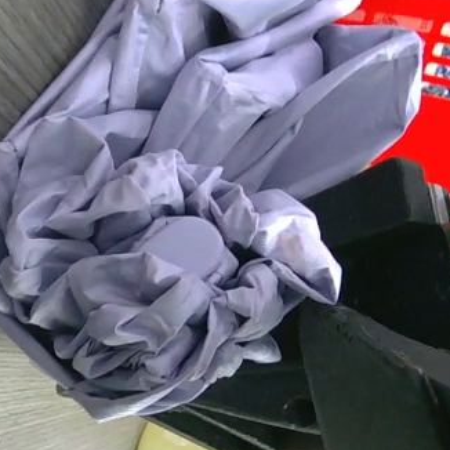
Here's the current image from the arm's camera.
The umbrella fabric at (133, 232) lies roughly 1.1 inches from the fingertips.
